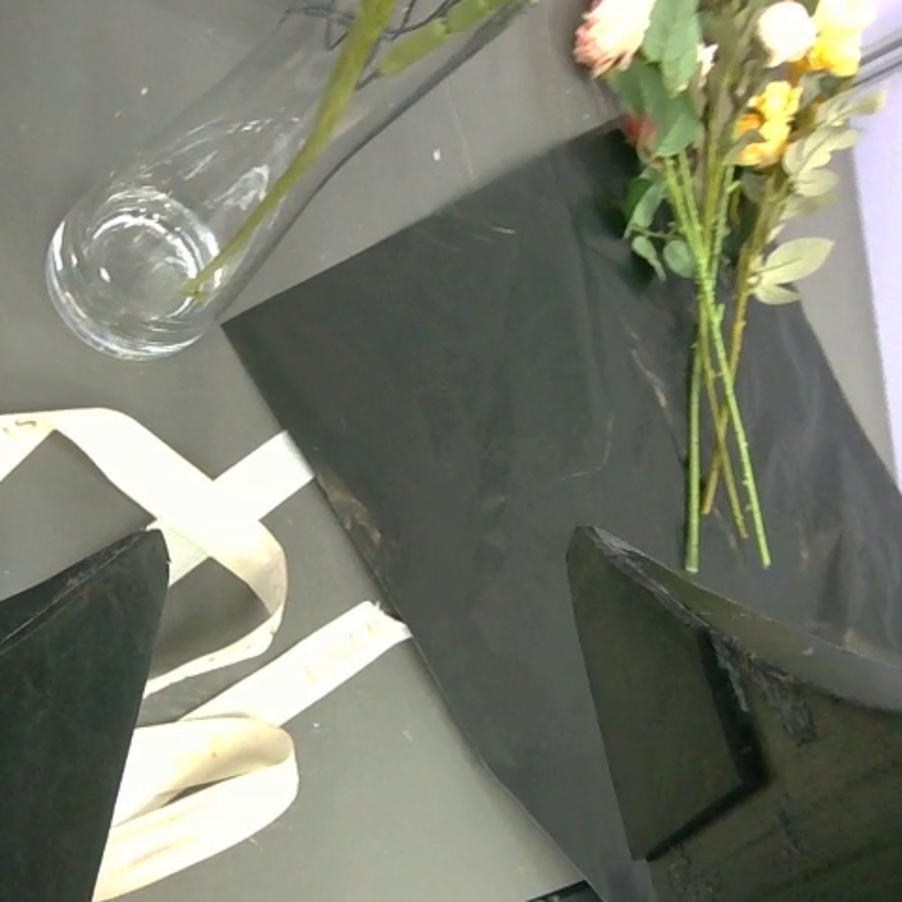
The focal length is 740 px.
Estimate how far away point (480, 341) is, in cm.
40.8
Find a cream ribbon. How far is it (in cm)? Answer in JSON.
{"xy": [230, 750], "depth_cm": 28.8}
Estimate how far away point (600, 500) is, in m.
0.448
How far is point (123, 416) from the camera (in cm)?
28.5
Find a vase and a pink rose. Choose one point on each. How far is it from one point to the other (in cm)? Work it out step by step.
Vase: at (138, 273), depth ≈ 29.8 cm
Pink rose: at (615, 27), depth ≈ 47.6 cm
Difference across the image ≈ 33.0 cm
Depth difference = 47.6 − 29.8 = 17.8 cm
Straight-line distance = √(difference across the image² + depth difference²) = √(33.0² + 17.8²) = 37.5 cm
